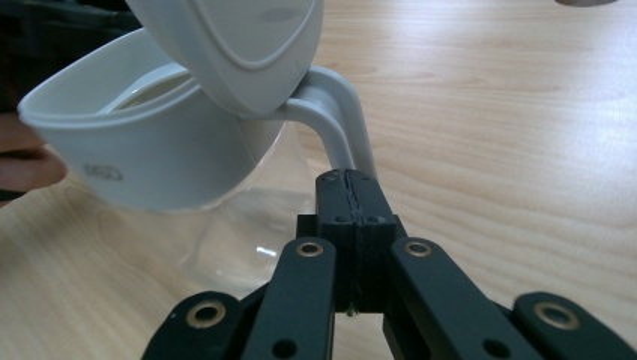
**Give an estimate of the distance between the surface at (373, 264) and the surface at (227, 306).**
36 mm

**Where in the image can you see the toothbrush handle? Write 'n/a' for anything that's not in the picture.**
n/a

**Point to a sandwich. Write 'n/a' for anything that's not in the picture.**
n/a

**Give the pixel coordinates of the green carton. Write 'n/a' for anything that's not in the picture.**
n/a

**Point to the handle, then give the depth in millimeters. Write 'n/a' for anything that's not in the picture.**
(335, 113), 105 mm

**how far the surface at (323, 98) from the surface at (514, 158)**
131 mm

